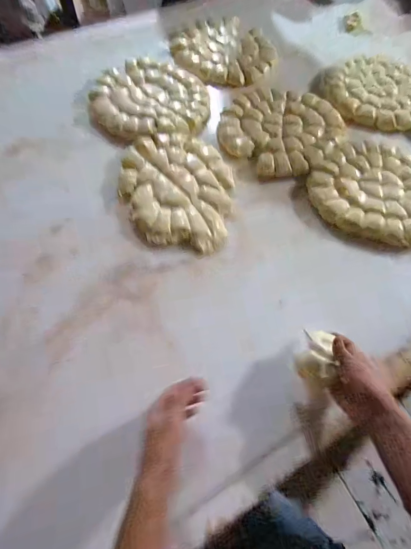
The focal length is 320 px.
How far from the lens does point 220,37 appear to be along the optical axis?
3.003ft

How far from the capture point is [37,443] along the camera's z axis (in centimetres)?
47.5

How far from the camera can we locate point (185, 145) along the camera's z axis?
0.711 m

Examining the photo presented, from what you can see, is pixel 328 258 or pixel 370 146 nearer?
pixel 328 258

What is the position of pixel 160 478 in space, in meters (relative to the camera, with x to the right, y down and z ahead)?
(-0.052, 0.236, 0.376)

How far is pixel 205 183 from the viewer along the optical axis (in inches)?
26.48

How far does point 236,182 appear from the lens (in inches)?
26.94

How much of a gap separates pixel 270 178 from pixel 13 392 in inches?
23.98

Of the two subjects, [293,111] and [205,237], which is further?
[293,111]

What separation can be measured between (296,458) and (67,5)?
200.0 cm

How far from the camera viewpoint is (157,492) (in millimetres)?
369

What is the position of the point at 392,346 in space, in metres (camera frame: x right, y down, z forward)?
(0.319, 0.122, 0.551)

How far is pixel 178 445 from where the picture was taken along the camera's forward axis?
39.5 centimetres

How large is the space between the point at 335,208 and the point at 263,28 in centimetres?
64.9

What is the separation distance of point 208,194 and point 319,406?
17.05 inches

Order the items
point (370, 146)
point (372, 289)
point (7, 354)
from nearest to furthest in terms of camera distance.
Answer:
point (7, 354) → point (372, 289) → point (370, 146)

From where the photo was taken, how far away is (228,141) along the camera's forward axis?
730 millimetres

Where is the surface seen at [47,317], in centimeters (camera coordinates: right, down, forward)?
(-26.8, 7.3, 54.9)

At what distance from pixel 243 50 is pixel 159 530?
104.5cm

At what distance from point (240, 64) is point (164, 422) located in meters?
0.878

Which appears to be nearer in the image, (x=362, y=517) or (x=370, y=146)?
(x=370, y=146)

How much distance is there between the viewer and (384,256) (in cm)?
61.5

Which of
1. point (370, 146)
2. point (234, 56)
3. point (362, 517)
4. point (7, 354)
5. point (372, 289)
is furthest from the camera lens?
point (362, 517)
